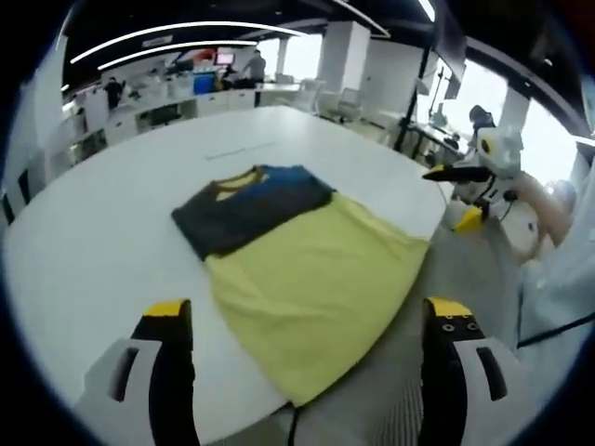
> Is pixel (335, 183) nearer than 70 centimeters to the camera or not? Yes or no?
yes
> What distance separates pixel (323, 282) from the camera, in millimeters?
Its depth is about 276 millimeters.
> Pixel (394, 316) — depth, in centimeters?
Around 24.4 centimeters.
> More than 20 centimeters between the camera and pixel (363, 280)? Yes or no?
yes
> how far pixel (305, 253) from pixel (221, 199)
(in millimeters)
It's about 209 millimeters.
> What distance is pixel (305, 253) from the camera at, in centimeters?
31.3 centimeters from the camera.
